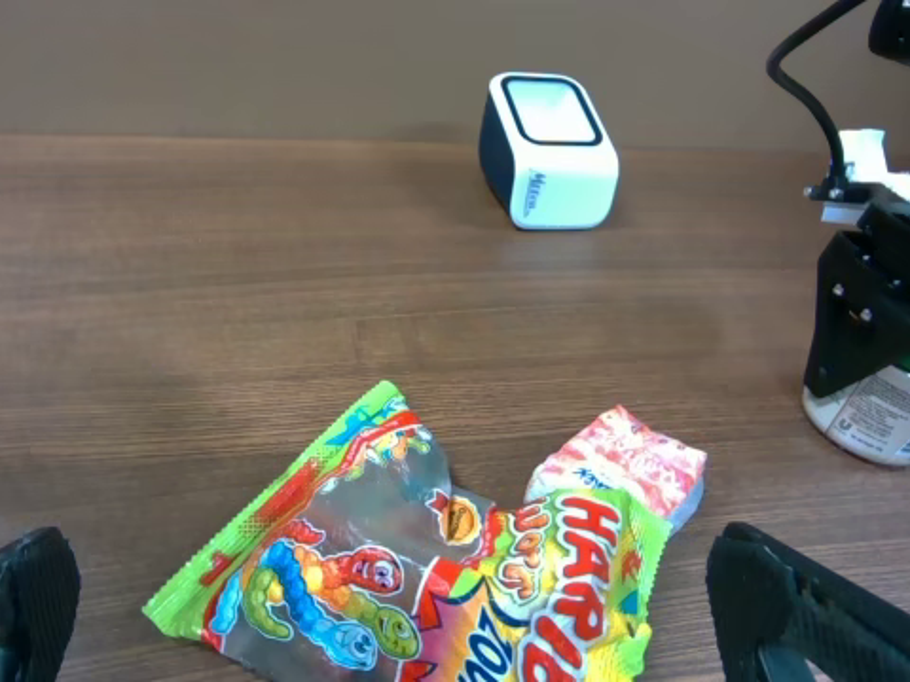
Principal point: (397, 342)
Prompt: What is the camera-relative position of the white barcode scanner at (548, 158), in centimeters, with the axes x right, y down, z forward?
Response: (11.5, -14.0, 46.7)

